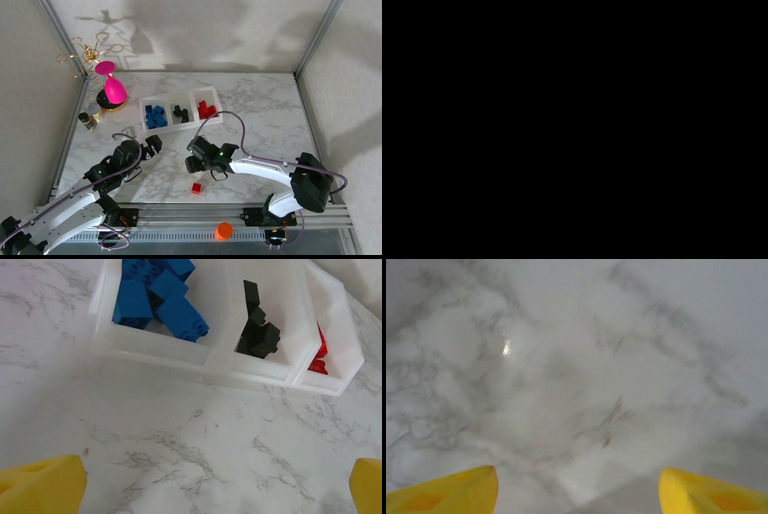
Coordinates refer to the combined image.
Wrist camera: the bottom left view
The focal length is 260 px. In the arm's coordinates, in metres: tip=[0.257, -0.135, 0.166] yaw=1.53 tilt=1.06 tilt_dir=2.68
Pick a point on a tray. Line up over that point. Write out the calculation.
Tray: at (202, 359)
Where the gripper would land: (104, 485)
Offset right in the image ≈ 0.065 m
Offset up in the image ≈ 0.120 m
Image right, in the arm's axes = (cos(yaw), sin(yaw)) = (cos(1.53), sin(1.53)) = (0.041, 0.999)
Image up, in the arm's axes = (-sin(yaw), cos(yaw)) = (-0.999, 0.041)
Move = offset right × image right + offset up × image up = 0.065 × (0.041, 0.999) + 0.120 × (-0.999, 0.041) = (-0.117, 0.070) m
Target = tip + move = (0.257, -0.135) + (-0.117, 0.070) = (0.140, -0.065) m
Distance to move = √((-0.117)² + 0.070²) = 0.136 m
Lined up already (within 0.02 m)? 0.136 ≥ 0.02, so no
